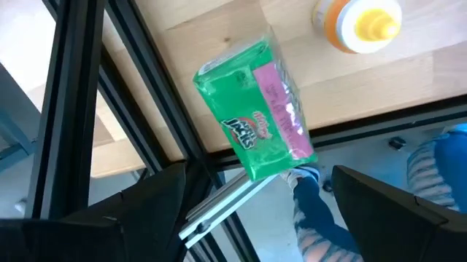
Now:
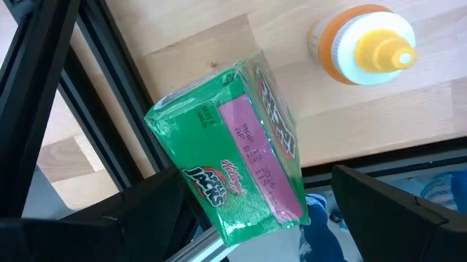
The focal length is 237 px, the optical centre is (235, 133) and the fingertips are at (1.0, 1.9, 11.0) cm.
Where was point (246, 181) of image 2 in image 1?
[271, 128]
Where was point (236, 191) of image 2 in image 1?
[264, 136]
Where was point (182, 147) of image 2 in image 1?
[223, 102]
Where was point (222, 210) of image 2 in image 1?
[252, 152]
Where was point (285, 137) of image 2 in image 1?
[294, 99]
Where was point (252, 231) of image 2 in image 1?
[275, 166]
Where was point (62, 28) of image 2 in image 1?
[96, 10]
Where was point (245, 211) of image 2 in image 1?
[269, 151]
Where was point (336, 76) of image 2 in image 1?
[339, 46]
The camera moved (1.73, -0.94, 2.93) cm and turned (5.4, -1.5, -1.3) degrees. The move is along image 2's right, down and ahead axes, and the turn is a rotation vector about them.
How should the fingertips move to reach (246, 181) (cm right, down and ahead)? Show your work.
Match in image 1: (271, 128)
Lens distortion: small
Without the rotation = (271, 128) rotated by (-5.4, 1.5, 1.3) degrees = (277, 151)
Shift in x = 277 − 246 = 31 px
Pixels from centre = 277 − 235 = 42 px
Depth = (focal length × move right − pixels from centre × move ahead) ÷ shift = (237 × 1.73 − 42 × 2.93) ÷ 31 = (410.01 − 123.06) ÷ 31 = 286.95 ÷ 31 = 9.3 cm
Right of the camera = (x − centre x) × depth ÷ focal length = (246 − 235) × 9.3 ÷ 237 = 0.4 cm
Down from the camera = (y − centre y) × depth ÷ focal length = (181 − 133) × 9.3 ÷ 237 = 1.9 cm
Offset = (right, down, depth) − fingertips = (0.4, 1.9, 9.3) − (1.0, 1.9, 11.0) = (-0.6, 0.0, -1.7) cm
Between the fingers? yes
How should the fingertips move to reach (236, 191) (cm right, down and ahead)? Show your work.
Match in image 1: (264, 136)
Lens distortion: small
Without the rotation = (264, 136) rotated by (-5.4, 1.5, 1.3) degrees = (270, 159)
Shift in x = 270 − 236 = 34 px
Pixels from centre = 270 − 235 = 35 px
Depth = (focal length × move right − pixels from centre × move ahead) ÷ shift = (237 × 1.73 − 35 × 2.93) ÷ 34 = (410.01 − 102.55) ÷ 34 = 307.46 ÷ 34 = 9.0 cm
Right of the camera = (x − centre x) × depth ÷ focal length = (236 − 235) × 9.0 ÷ 237 = 0.0 cm
Down from the camera = (y − centre y) × depth ÷ focal length = (191 − 133) × 9.0 ÷ 237 = 2.2 cm
Offset = (right, down, depth) − fingertips = (0.0, 2.2, 9.0) − (1.0, 1.9, 11.0) = (-1.0, 0.3, -2.0) cm
Between the fingers? yes
